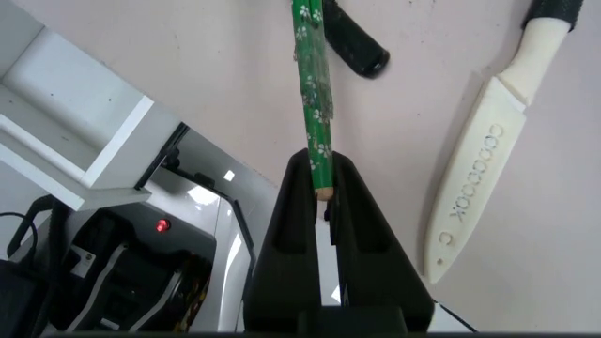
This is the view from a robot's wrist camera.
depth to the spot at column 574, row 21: 0.23 metres.
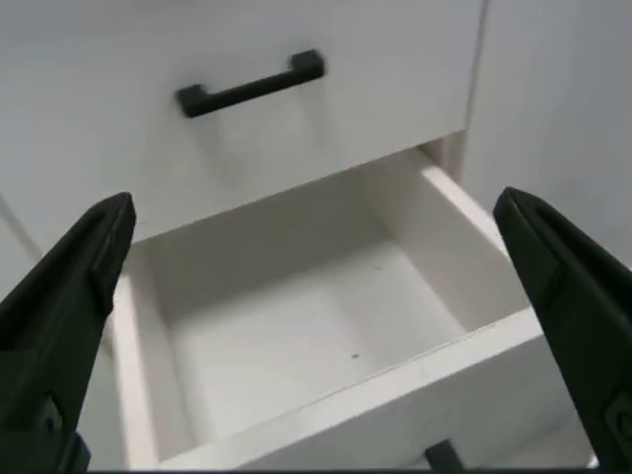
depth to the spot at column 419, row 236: 0.52 metres.
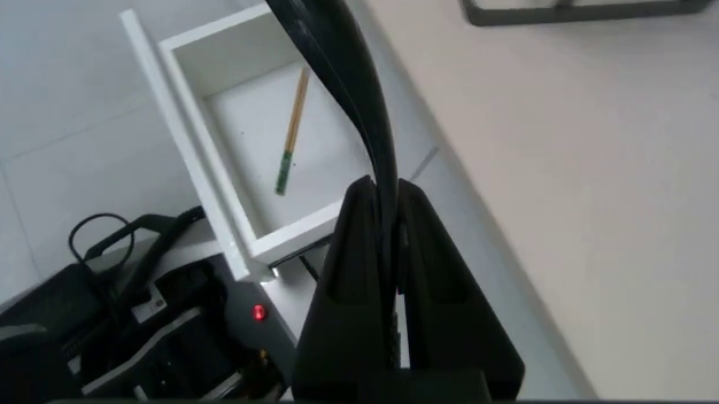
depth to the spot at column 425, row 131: 0.32 metres.
